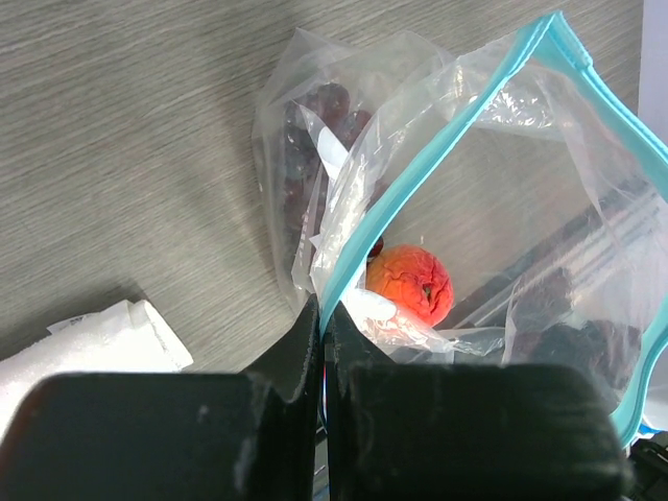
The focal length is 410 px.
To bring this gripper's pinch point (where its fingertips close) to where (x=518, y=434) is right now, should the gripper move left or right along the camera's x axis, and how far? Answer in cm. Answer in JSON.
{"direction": "right", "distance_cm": 1.7}

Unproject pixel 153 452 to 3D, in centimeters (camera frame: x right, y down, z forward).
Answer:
(-1.3, 1.5, 3.0)

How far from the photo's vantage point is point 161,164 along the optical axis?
253 millimetres

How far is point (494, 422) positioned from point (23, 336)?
29.4 centimetres

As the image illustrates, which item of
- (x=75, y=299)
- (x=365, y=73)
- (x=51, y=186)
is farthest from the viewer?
(x=365, y=73)

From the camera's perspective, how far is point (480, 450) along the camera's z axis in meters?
0.030

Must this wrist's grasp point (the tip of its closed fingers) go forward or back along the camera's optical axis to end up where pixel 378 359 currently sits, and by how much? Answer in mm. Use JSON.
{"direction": "back", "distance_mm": 61}

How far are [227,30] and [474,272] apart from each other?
1.064 feet

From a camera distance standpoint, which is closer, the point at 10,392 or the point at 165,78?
the point at 10,392

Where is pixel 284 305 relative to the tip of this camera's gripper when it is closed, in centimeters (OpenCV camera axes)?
(-3.7, 2.4, 18.0)

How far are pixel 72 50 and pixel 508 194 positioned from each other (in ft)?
1.262

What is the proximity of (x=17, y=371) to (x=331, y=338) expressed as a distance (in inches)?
8.07

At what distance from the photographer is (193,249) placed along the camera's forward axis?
0.914ft

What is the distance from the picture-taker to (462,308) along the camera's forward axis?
1.457 feet

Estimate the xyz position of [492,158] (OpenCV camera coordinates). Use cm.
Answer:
(15.3, -9.2, 39.6)

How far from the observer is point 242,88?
10.38 inches

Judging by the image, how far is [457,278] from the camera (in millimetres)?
423

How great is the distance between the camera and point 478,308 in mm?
455

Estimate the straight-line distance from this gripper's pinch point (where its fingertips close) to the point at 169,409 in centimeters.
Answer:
11.8

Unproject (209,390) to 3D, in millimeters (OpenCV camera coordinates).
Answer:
(-10, 11, 33)

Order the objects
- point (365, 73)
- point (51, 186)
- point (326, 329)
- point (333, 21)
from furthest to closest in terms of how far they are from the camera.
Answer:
point (365, 73)
point (333, 21)
point (51, 186)
point (326, 329)

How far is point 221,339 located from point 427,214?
20.9cm

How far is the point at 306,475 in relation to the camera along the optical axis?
6.5 centimetres

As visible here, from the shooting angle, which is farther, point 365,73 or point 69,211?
point 365,73

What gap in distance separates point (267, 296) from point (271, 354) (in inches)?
9.09

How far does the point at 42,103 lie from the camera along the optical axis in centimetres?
21.6

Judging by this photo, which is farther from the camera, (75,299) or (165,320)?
(165,320)
